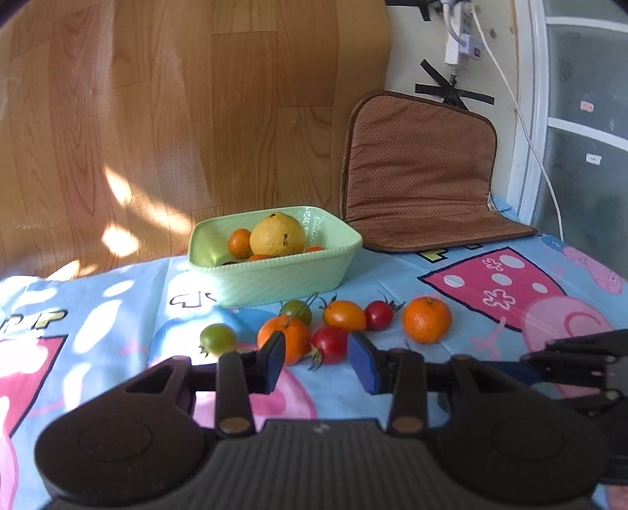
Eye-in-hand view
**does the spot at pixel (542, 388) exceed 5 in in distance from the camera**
Yes

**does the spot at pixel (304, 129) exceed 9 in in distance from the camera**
Yes

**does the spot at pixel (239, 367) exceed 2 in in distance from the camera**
Yes

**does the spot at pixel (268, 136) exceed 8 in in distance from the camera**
Yes

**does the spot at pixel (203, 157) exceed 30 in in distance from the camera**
No

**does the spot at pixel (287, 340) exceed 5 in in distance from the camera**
Yes

